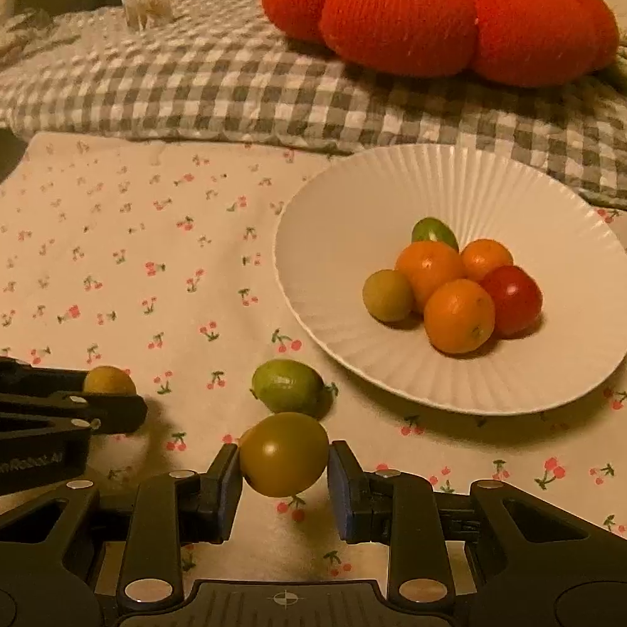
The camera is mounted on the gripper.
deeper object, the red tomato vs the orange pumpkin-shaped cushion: The orange pumpkin-shaped cushion.
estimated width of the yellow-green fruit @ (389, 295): 26 mm.
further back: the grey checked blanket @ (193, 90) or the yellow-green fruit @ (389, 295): The grey checked blanket.
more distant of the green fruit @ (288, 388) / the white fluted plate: The white fluted plate.
